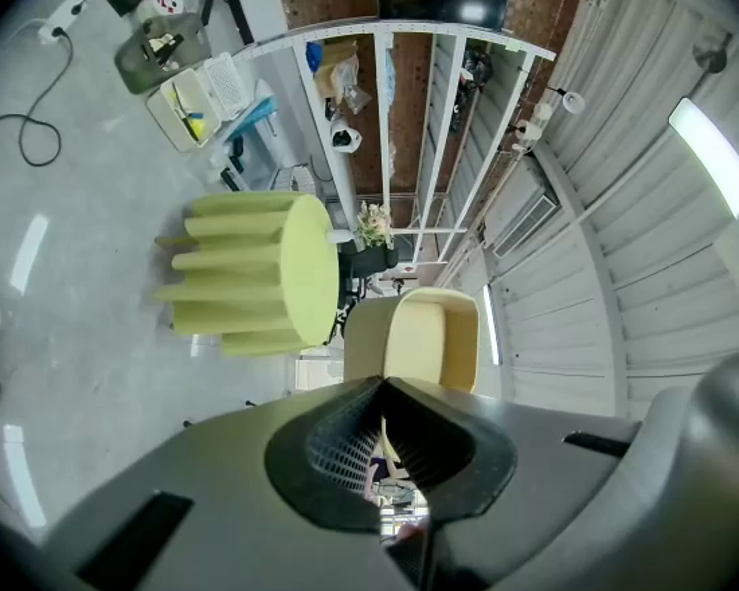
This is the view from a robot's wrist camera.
1. Which of these is closer to the viewer: point [358, 202] or point [216, 304]?
point [216, 304]
2. What depth would a depth sensor at the camera report for the table located at [250, 289]? (in m)
0.57 m
3. Can you see whether point [207, 187] or point [511, 208] is farther from the camera?
point [511, 208]
4. At what distance from the camera does point [388, 114] appear? (in m)
1.61 m
5. Compute the depth difference, point [496, 222] minus point [302, 132]. (in m)
0.88 m
6. How far apart are point [216, 304] and the table located at [250, 289] in real space, point to point? (in m)
0.17 m
